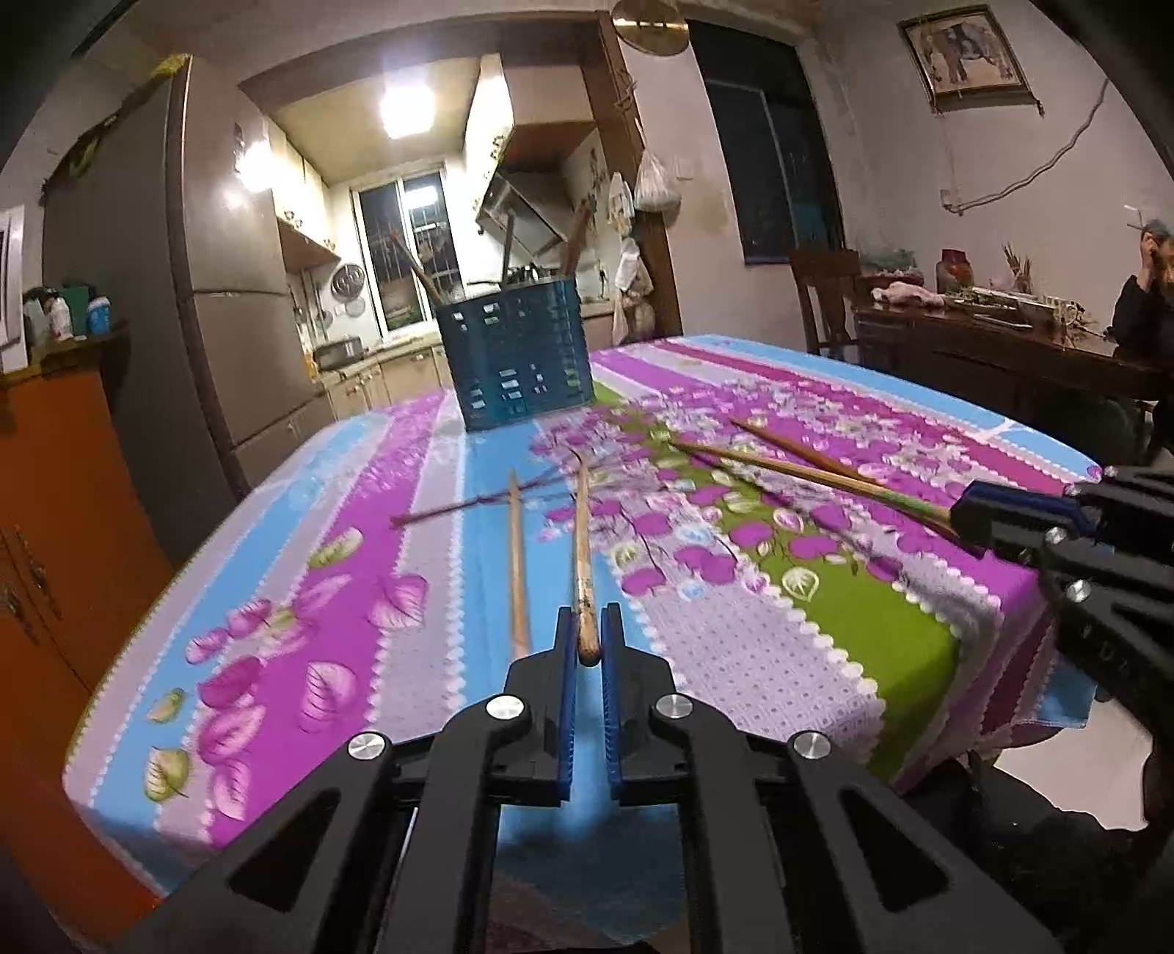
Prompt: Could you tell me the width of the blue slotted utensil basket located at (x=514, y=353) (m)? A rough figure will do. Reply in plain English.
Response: The width of the blue slotted utensil basket located at (x=514, y=353) is 0.15 metres.

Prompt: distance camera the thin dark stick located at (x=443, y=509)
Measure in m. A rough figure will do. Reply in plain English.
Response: The thin dark stick located at (x=443, y=509) has a depth from the camera of 0.31 metres.

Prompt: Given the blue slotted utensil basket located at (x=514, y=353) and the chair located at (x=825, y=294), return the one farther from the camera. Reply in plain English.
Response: Between the blue slotted utensil basket located at (x=514, y=353) and the chair located at (x=825, y=294), the more distant from the lens is the chair.

